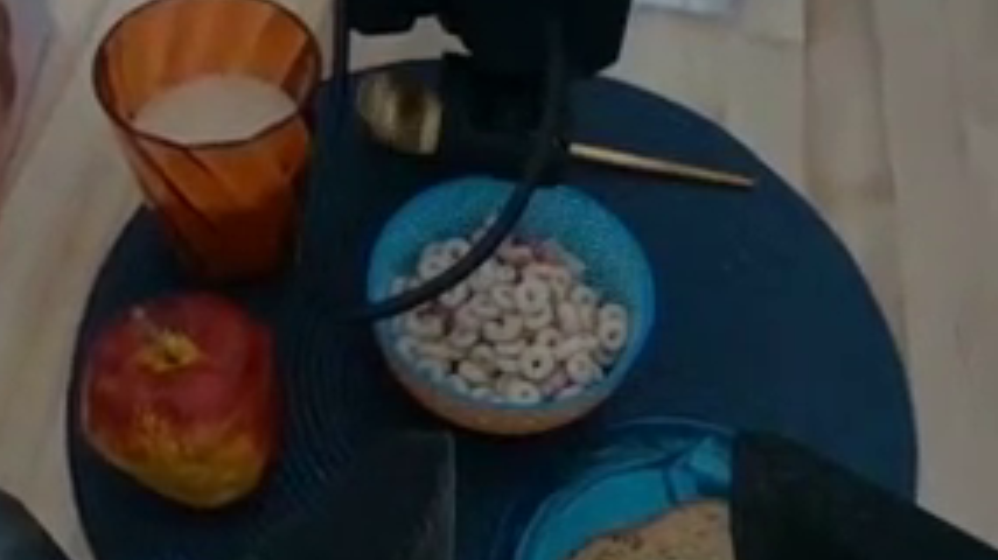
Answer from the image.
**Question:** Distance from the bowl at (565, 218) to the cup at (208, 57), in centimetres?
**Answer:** 17.2 centimetres.

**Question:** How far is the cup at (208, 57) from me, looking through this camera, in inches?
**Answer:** 19.5 inches.

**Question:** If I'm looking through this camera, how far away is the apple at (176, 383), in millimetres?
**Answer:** 409 millimetres.

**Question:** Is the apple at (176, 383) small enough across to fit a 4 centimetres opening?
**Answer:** No.

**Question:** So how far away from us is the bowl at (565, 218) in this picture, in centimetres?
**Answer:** 51.3 centimetres.

